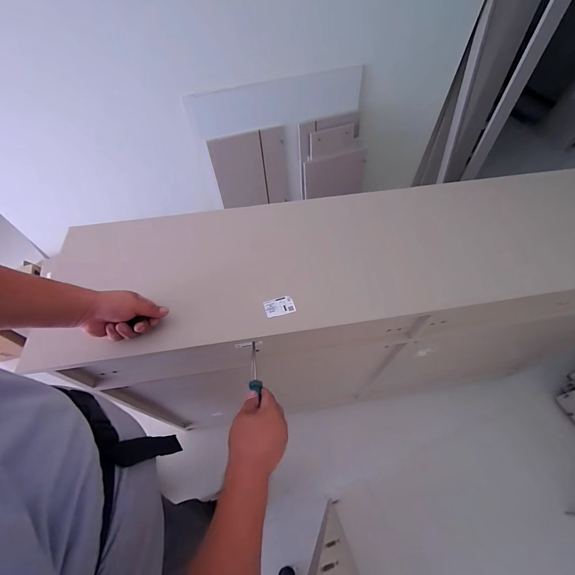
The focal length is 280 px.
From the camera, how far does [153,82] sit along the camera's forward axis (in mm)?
1076

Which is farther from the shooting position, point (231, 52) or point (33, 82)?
point (231, 52)

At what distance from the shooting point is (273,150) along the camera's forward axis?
4.793ft

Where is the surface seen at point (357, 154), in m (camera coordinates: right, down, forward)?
(0.394, -0.748, 1.597)

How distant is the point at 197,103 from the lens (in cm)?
124.3

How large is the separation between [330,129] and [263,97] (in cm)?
40.6

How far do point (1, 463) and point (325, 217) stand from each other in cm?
70.5

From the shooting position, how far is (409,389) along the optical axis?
51.70 inches

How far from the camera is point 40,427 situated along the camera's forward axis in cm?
28.1

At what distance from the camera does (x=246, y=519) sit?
0.359 m

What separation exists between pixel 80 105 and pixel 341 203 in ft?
3.497

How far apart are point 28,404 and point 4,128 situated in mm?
1357

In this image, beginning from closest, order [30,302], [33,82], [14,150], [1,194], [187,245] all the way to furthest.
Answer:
[30,302] → [187,245] → [33,82] → [14,150] → [1,194]

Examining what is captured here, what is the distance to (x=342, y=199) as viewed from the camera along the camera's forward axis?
0.767m

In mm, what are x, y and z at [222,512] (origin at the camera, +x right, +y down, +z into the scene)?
(-83, 288, 363)

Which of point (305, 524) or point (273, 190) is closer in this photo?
point (305, 524)

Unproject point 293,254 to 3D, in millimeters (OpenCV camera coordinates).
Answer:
(15, -88, 755)

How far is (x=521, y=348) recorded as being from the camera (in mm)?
1139

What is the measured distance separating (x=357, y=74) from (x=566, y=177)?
114.2cm

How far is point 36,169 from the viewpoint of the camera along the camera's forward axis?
1256 millimetres

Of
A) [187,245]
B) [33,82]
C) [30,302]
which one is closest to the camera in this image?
[30,302]

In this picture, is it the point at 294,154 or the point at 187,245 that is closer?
the point at 187,245

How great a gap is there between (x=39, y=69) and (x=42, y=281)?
0.922 meters
